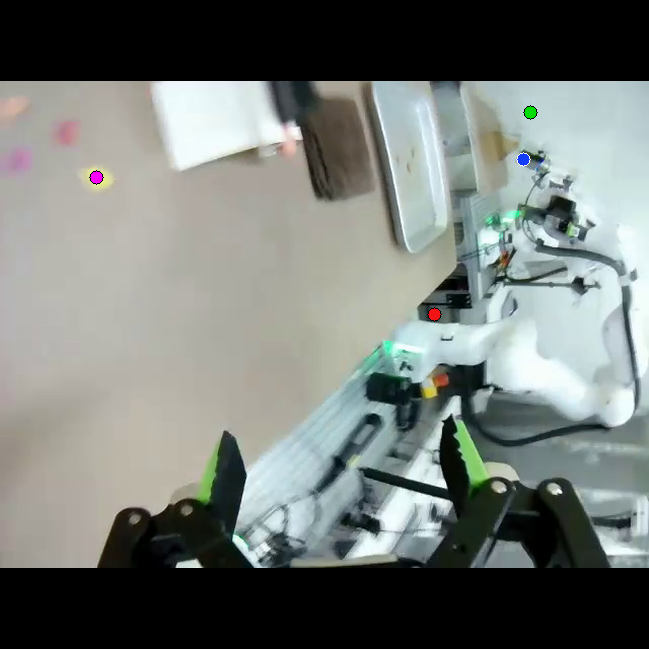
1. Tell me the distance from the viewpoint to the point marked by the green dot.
257 cm
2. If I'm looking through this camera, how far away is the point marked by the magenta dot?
25 cm
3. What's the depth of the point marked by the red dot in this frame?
278 cm
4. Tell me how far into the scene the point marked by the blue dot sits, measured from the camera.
174 cm
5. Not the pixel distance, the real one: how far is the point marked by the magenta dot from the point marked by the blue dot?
219 cm
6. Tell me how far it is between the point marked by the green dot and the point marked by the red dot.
219 cm
